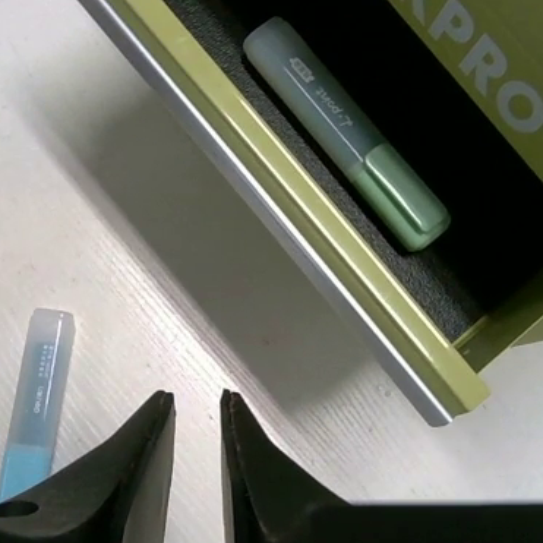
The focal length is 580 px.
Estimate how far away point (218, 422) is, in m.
0.316
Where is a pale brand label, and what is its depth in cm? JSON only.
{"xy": [521, 107], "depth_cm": 17.9}
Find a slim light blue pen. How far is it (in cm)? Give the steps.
Pixel: (50, 337)
Opposite edges: (15, 403), (61, 412)
Size in pixels = √((61 - 15)² + (412 - 403)²) = 47 px
Actual size ≈ 2.5 cm
Distance from the camera = focal length × actual size / size in pixels = 580 × 2.5 / 47 = 30.9 cm
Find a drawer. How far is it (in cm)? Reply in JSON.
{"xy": [460, 297], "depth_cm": 24.8}
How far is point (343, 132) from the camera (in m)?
0.239
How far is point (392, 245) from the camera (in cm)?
24.9
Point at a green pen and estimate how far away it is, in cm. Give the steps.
Pixel: (277, 51)
Opposite edges: (258, 29), (434, 238)
Size in pixels = √((434 - 258)² + (238 - 29)²) = 273 px
Actual size ≈ 11.7 cm
Distance from the camera = focal length × actual size / size in pixels = 580 × 11.7 / 273 = 24.9 cm
